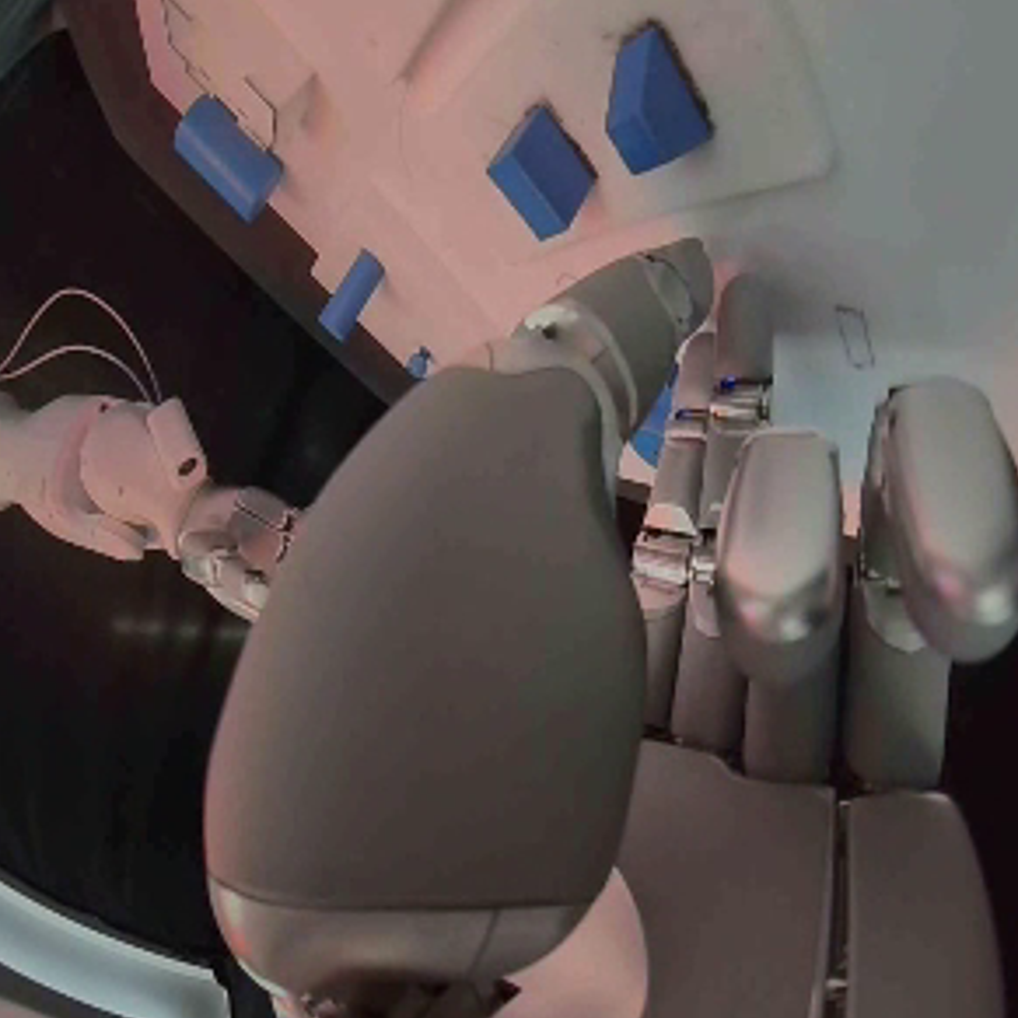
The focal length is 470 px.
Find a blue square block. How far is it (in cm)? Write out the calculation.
Pixel: (659, 117)
Edges: (621, 51), (674, 158)
Apparent size = √((674 − 621)² + (158 − 51)²) = 119 px
Real size ≈ 2.0 cm
Distance from the camera = focal length × real size / apparent size = 470 × 2.0 / 119 = 7.9 cm
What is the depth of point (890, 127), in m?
0.069
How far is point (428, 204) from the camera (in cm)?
17.5
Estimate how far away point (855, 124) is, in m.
0.073
